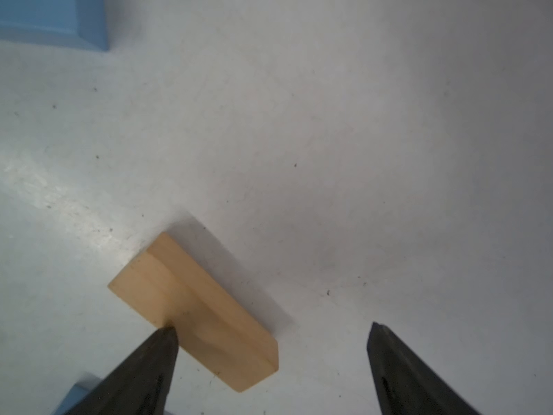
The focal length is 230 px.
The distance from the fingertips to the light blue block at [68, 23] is 11.7 centimeters.
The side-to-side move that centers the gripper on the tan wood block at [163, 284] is 4.3 centimeters to the left.
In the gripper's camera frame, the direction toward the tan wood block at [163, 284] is up.
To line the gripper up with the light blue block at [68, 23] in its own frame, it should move 5.6 centimeters to the left and 10.1 centimeters up.
